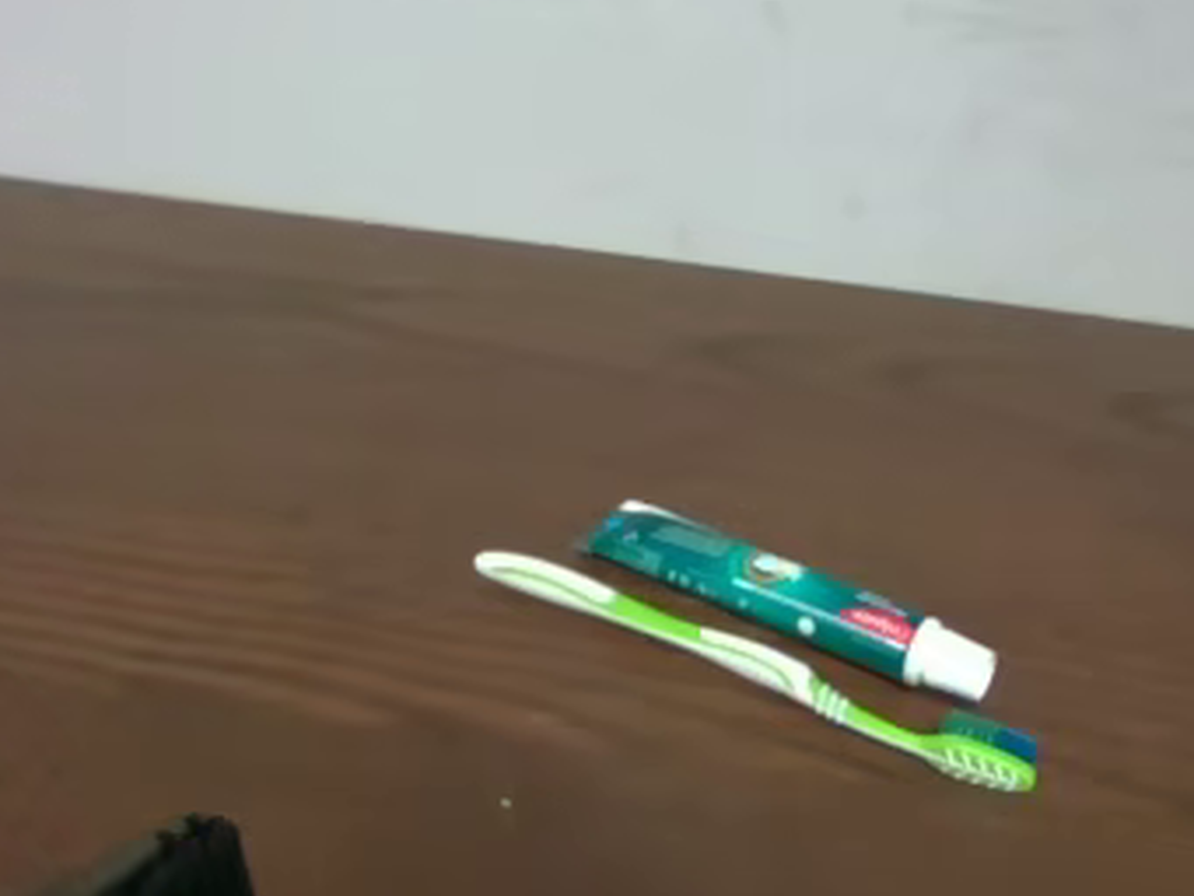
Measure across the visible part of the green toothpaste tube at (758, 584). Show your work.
Actual size: about 13.9 cm
Opposite edges: (606, 522), (989, 679)
Apparent size = sqrt((989 - 606)^2 + (679 - 522)^2) = 414 px
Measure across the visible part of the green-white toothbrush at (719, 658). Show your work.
Actual size: about 18.3 cm
Opposite edges: (480, 572), (1033, 771)
Apparent size = sqrt((1033 - 480)^2 + (771 - 572)^2) = 588 px
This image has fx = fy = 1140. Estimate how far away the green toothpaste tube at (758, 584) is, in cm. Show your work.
Distance from the camera = focal length * actual size / apparent size = 1140 * 13.9 / 414 = 38.3 cm
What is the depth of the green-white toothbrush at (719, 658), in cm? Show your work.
Distance from the camera = focal length * actual size / apparent size = 1140 * 18.3 / 588 = 35.5 cm
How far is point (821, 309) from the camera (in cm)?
58.5
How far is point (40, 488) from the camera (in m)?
0.388
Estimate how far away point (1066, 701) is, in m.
0.358
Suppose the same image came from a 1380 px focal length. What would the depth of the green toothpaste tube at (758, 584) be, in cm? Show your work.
Distance from the camera = focal length * actual size / apparent size = 1380 * 13.9 / 414 = 46.3 cm
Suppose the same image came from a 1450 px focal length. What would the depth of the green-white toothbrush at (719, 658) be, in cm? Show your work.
Distance from the camera = focal length * actual size / apparent size = 1450 * 18.3 / 588 = 45.1 cm
